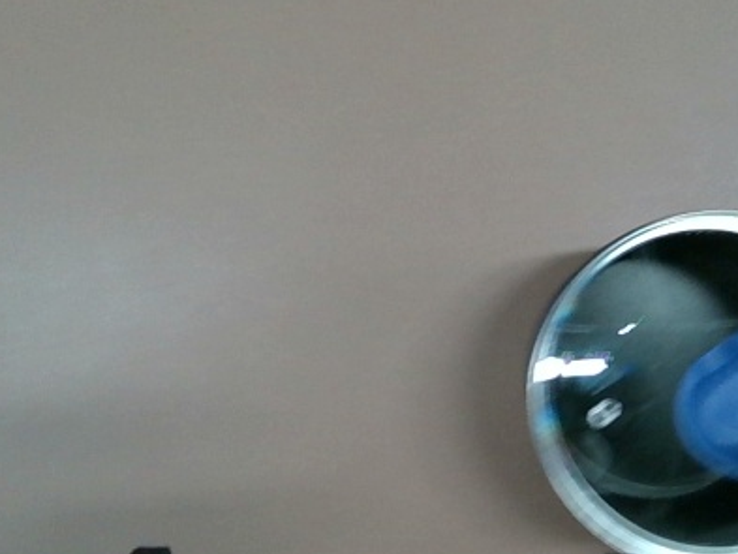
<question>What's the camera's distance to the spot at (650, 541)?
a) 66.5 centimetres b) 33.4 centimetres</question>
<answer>b)</answer>
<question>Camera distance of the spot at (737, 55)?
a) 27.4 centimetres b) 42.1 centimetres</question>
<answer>b)</answer>
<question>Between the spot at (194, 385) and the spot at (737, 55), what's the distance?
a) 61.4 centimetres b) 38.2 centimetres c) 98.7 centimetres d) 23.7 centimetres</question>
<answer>b)</answer>
